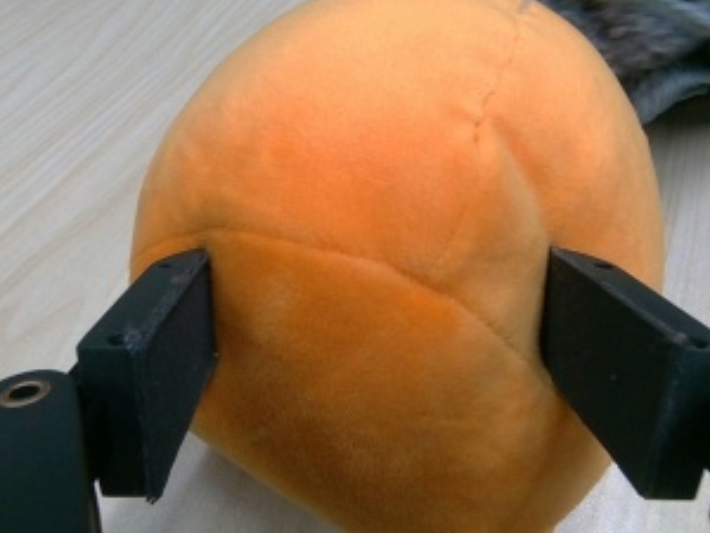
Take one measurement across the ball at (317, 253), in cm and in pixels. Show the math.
True span ≈ 10.4 cm
Opposite edges: (131, 253), (663, 253)
Span in the image = 663 − 131 = 532 px
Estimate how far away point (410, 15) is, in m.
0.091
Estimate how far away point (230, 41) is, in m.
0.290
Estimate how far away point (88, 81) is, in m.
0.276
